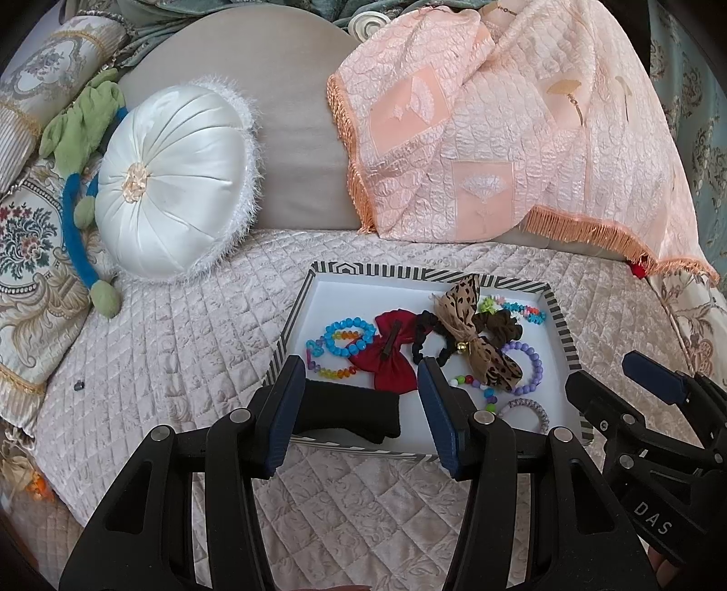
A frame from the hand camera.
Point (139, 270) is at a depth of 38.0 centimeters.
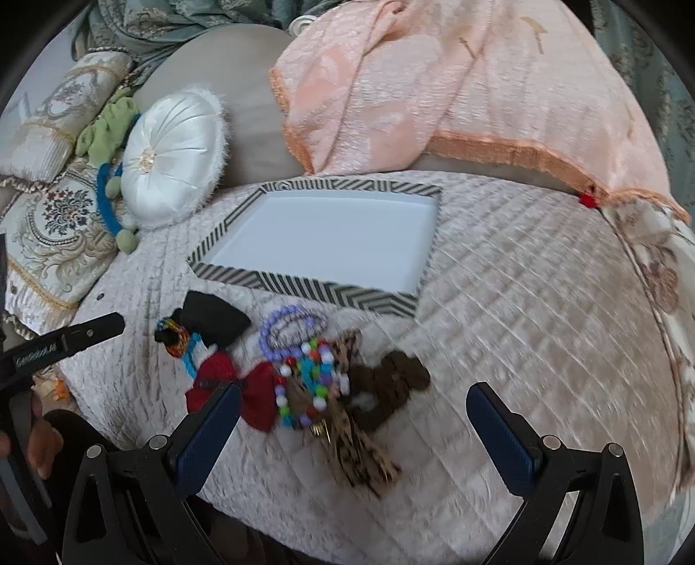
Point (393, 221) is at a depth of 36.7 centimeters.
